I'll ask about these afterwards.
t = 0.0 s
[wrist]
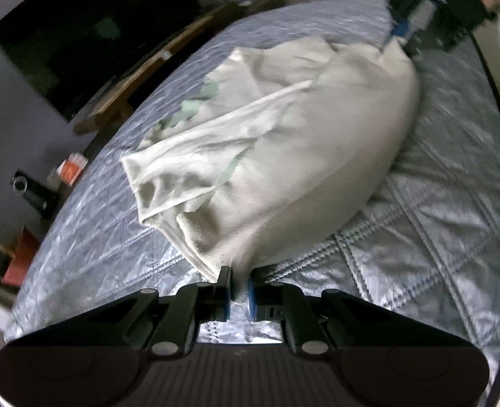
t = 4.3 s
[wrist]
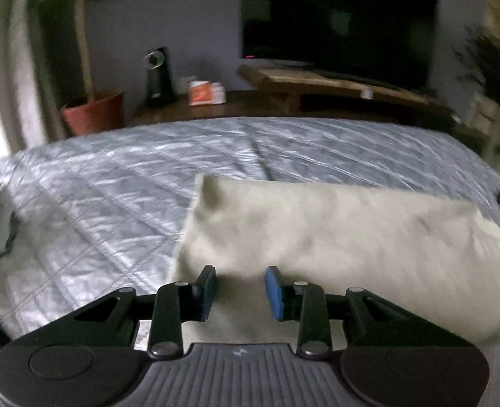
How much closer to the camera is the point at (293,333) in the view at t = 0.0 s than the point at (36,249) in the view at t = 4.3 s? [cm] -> 10.6 cm
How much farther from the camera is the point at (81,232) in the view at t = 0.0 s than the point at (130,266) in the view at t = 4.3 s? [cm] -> 12.6 cm
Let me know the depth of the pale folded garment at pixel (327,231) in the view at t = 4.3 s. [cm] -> about 19.9 cm
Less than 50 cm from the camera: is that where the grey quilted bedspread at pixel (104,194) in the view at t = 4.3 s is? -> yep
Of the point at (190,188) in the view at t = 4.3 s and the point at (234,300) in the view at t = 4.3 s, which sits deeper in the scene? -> the point at (190,188) in the view at t = 4.3 s
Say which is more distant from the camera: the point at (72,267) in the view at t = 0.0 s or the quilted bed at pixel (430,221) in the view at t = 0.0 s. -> the point at (72,267) in the view at t = 0.0 s
